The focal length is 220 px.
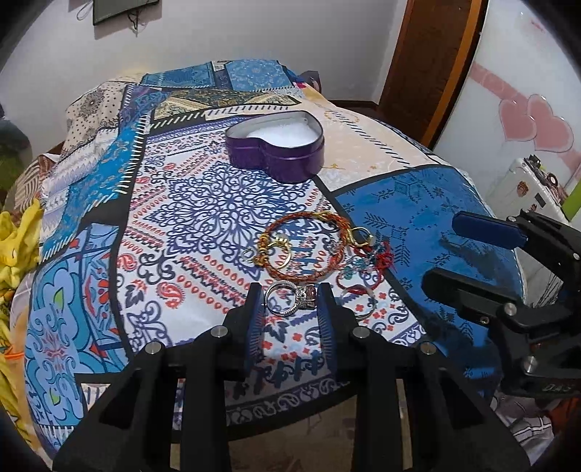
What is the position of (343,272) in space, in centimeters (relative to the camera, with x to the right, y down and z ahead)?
(3.4, 2.5, 13.9)

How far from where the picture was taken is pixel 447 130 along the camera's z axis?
875 mm

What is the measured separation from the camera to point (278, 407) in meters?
0.078

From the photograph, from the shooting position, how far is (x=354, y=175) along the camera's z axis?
19.7 cm

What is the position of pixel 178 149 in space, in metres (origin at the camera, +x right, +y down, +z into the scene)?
(-0.135, -0.102, 0.230)

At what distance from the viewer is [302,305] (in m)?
0.124

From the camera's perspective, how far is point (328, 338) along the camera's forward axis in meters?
0.082

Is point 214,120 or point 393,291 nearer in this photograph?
point 393,291

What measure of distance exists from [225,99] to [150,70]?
1.179 meters

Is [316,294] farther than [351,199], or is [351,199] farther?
[351,199]

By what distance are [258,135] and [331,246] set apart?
142 mm

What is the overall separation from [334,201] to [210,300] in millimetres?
122

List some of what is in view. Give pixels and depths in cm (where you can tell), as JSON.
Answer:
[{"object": "silver stone-set ring", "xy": [291, 300]}, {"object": "patchwork bedspread", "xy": [418, 203], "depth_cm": 17.4}, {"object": "heart-shaped tin", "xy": [276, 147], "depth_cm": 17.2}]

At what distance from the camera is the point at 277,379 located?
8.9 centimetres

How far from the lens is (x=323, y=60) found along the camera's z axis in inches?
52.79

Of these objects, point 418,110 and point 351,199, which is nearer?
point 351,199

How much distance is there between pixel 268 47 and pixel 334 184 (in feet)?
4.970

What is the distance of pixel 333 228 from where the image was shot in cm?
16.3
